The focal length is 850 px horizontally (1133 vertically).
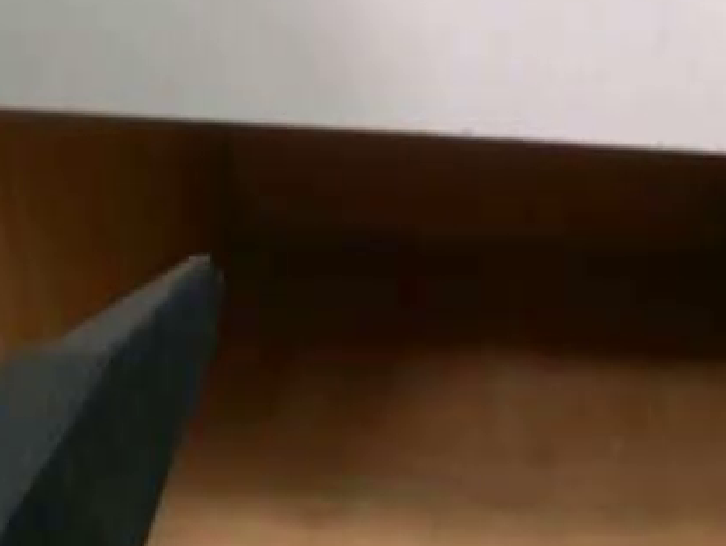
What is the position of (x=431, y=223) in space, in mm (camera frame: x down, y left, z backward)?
(-28, -52, -614)

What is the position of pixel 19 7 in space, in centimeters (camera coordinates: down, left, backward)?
(-5.6, 9.5, -25.2)

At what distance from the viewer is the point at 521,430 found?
48.1 centimetres

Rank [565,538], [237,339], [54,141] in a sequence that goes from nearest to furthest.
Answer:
[54,141] < [565,538] < [237,339]

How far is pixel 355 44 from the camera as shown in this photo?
0.801ft

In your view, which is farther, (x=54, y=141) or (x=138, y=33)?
(x=54, y=141)

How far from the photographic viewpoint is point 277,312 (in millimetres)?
558

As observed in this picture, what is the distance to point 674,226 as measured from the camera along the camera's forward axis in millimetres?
594

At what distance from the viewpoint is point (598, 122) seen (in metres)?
0.246

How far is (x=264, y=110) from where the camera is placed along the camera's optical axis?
10.14 inches

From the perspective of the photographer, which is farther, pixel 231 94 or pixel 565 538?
pixel 565 538

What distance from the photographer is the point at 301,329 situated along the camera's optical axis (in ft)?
1.794

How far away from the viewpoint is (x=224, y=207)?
584 mm

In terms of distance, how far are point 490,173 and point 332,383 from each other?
176mm

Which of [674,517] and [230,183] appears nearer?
[674,517]

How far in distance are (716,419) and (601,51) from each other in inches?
12.05

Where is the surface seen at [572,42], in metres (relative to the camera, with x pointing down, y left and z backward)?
(-0.049, -0.060, -0.236)

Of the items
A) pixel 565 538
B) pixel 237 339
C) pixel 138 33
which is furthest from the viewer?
pixel 237 339

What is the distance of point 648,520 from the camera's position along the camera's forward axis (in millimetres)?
434

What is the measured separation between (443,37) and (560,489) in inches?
10.45

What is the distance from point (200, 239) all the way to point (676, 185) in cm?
32.7

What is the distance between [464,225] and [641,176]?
0.129m

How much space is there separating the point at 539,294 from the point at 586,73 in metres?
0.334
